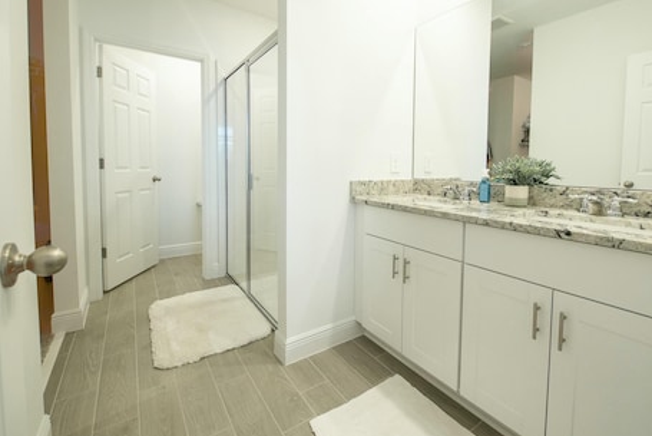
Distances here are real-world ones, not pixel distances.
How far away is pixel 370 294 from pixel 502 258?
0.83 meters

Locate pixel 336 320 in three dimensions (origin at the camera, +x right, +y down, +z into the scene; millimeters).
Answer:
(84, 590, 1852)

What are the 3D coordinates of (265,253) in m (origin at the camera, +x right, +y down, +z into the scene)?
(-0.42, 0.24, 2.33)

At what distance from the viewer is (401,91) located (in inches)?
73.2

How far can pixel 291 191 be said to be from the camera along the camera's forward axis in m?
1.61

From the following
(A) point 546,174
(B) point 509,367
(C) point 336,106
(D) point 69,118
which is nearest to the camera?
(B) point 509,367

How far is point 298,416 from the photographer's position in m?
1.38

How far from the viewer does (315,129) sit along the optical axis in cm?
162

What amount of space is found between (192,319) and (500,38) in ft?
8.46

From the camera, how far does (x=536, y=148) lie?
4.61ft

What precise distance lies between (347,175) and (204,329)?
133 centimetres

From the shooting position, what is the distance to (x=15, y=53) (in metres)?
0.92

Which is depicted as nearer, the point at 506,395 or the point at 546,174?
the point at 506,395

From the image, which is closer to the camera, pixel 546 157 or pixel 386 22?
pixel 546 157

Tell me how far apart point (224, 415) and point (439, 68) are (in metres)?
2.16

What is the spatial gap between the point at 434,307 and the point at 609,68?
4.27 feet

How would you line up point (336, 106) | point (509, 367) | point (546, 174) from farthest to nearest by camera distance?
1. point (336, 106)
2. point (546, 174)
3. point (509, 367)

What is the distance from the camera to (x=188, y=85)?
11.7 feet

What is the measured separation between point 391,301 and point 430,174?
878mm

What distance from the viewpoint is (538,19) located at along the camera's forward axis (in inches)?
52.6

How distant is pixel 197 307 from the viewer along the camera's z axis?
7.81ft

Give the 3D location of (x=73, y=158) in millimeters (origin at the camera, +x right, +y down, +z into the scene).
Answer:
(-1558, -395, 2049)

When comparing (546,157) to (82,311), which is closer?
(546,157)
